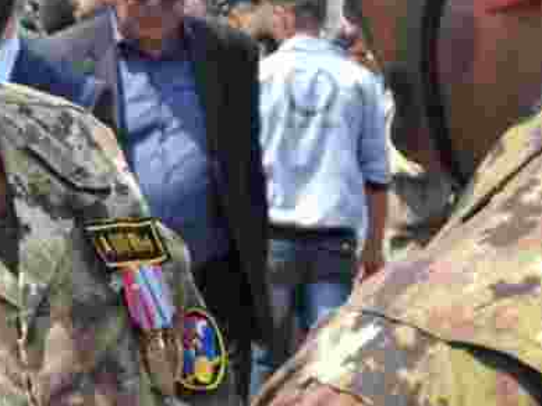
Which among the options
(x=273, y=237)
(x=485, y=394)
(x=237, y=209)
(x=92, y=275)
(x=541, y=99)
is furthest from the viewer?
(x=273, y=237)

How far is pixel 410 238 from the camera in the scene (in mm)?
8938

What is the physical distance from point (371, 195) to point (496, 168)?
20.8ft

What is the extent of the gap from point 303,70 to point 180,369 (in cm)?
458

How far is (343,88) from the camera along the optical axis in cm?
749

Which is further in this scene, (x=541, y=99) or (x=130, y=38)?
(x=130, y=38)

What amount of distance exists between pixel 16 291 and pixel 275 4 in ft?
21.7

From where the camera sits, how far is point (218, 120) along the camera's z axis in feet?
19.4

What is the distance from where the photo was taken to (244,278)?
232 inches

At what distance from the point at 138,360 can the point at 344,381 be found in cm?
148

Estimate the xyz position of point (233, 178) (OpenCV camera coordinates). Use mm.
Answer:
(-139, -90, 5865)

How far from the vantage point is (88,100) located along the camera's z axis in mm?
5102

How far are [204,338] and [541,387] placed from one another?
172 cm

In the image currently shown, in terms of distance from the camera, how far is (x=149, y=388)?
114 inches

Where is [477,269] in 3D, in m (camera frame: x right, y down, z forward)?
(0.19, 0.06, 1.51)

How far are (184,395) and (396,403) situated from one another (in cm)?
165

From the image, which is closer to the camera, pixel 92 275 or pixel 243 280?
pixel 92 275

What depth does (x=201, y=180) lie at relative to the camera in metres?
5.83

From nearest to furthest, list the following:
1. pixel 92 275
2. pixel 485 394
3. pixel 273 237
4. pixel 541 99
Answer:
pixel 485 394, pixel 541 99, pixel 92 275, pixel 273 237

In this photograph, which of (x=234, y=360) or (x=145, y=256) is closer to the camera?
(x=145, y=256)

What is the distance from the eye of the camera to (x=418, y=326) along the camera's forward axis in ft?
4.85

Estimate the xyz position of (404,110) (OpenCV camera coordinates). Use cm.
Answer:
(16, -11, 191)

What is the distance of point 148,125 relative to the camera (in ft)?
19.3
